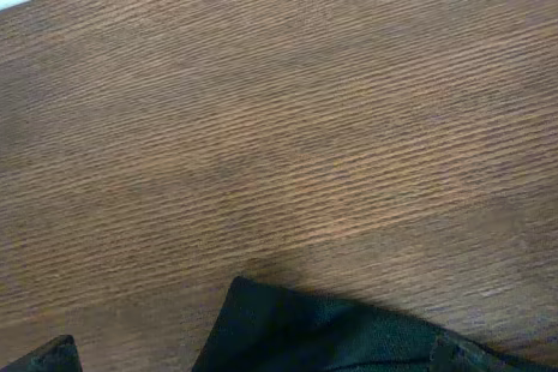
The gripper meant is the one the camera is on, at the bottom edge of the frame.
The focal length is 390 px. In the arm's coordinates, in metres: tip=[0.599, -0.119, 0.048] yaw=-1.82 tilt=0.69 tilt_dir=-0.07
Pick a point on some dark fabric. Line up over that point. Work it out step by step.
Dark fabric: pixel (313, 361)
Spot straight below the gripper: (274, 338)
Offset right in the image: about 0.014 m
Offset up in the image: about -0.008 m
Image right, in the arm's axes = (cos(yaw), sin(yaw)) = (cos(-1.82), sin(-1.82)) = (-0.247, -0.969)
Image up, in the arm's axes = (-sin(yaw), cos(yaw)) = (0.969, -0.247)
Move = offset right * image right + offset up * image up = 0.014 * (-0.247, -0.969) + (-0.008) * (0.969, -0.247) = (-0.011, -0.012) m
New position = tip + move = (0.599, -0.119) + (-0.011, -0.012) = (0.588, -0.131) m
Length of the move = sqrt((-0.011)^2 + (-0.012)^2) = 0.016 m
Lined up before moving (within 0.02 m)? 0.016 < 0.02, so yes
